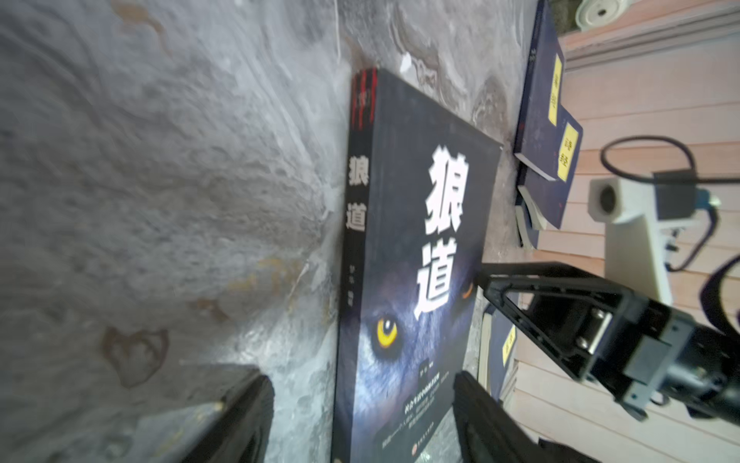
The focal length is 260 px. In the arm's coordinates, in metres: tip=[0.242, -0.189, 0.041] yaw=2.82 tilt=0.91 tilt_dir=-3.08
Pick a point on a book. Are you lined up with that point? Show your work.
Book: pixel (422, 163)
Going straight down, the gripper lands at: (316, 354)
Offset right in the picture ≈ 0.053 m
Offset up in the picture ≈ 0.078 m
Picture right, in the arm's axes = (cos(yaw), sin(yaw)) = (cos(2.82), sin(2.82)) = (-0.949, 0.316)
Picture up, in the arm's axes = (-sin(yaw), cos(yaw)) = (-0.316, -0.949)
Move = offset right × picture right + offset up × picture up = 0.053 × (-0.949, 0.316) + 0.078 × (-0.316, -0.949) = (-0.075, -0.057) m
Target = tip + move = (0.242, -0.189) + (-0.075, -0.057) = (0.167, -0.246) m
Distance to move = √((-0.075)² + (-0.057)²) = 0.094 m
Lined up (within 0.02 m)? 0.094 ≥ 0.02, so no
